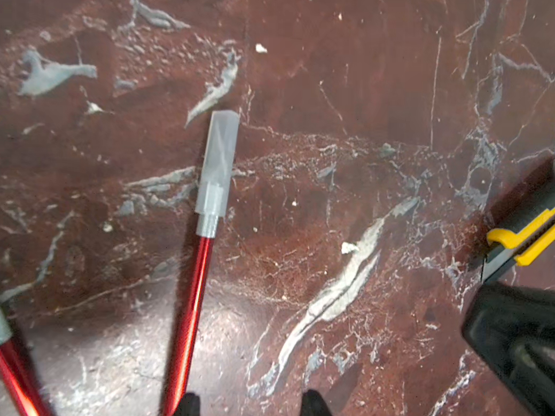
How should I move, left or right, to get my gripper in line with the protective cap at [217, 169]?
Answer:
left
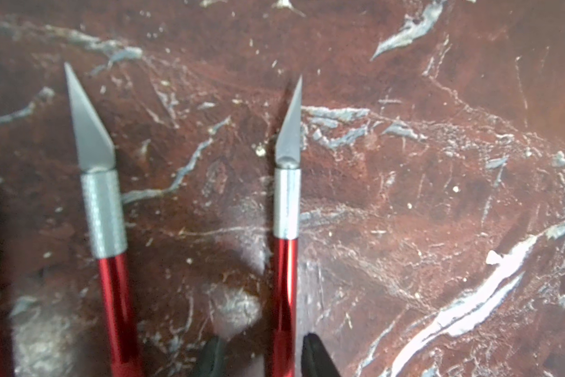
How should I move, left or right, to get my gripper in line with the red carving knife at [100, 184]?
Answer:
left
